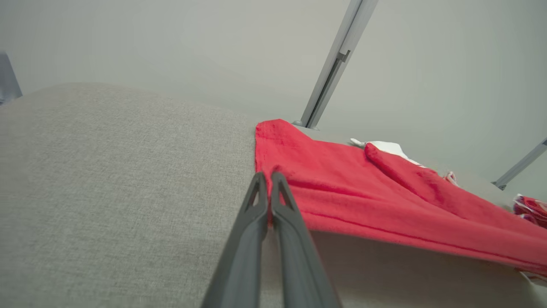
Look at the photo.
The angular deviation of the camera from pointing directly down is 55°.
